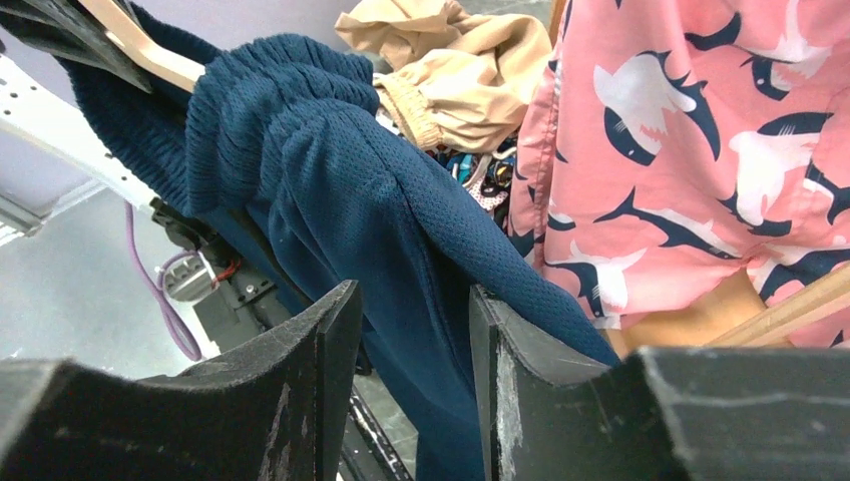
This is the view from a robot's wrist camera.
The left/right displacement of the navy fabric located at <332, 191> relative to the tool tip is 2.6 cm left.
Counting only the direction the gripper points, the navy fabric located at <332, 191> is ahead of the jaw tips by 1.8 cm.
